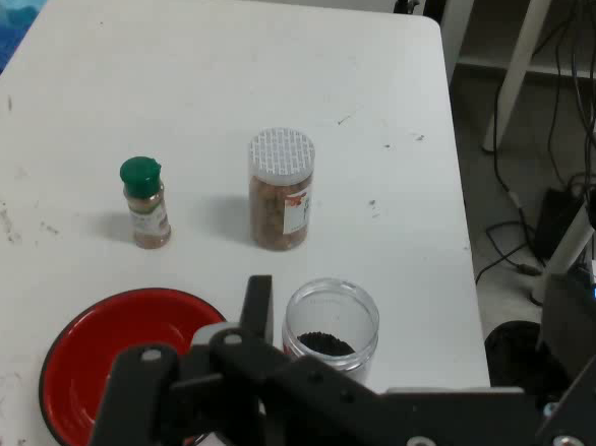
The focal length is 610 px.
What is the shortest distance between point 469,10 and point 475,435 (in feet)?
4.581

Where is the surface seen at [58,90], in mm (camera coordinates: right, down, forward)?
(-307, -170, 801)

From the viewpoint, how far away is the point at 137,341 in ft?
1.811

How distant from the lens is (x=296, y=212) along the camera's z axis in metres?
0.606

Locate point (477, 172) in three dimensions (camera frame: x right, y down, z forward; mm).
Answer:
(435, -123, 1488)

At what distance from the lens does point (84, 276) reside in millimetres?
621

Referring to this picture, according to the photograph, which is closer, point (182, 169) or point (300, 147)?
point (300, 147)

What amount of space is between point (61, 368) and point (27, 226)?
0.217 m

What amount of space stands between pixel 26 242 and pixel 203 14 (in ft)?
1.496

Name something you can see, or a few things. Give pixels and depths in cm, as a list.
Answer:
- white-lidded jar (282, 189): 58.0 cm
- red bowl (103, 357): 53.8 cm
- open jar (330, 334): 40.5 cm
- green-capped bottle (144, 201): 59.2 cm

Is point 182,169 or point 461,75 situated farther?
point 461,75

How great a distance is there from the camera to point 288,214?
1.985 feet

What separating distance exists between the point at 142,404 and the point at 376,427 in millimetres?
43

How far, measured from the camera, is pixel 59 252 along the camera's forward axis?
639 millimetres

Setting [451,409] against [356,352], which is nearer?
[451,409]

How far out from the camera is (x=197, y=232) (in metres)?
0.663

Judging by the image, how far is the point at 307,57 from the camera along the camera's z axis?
0.871m

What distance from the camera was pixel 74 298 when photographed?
1.986 ft
